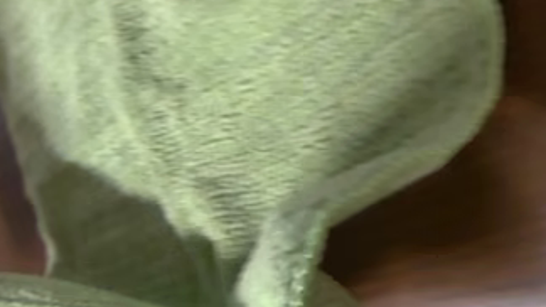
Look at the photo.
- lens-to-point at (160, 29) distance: 22.4 cm.
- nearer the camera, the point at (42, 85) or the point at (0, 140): The point at (42, 85).
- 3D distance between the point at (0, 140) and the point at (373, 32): 29.3 cm.
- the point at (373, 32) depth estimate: 15.8 cm.
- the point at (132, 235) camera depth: 25.6 cm.
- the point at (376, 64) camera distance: 15.9 cm.
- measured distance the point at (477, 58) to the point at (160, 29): 13.1 cm.
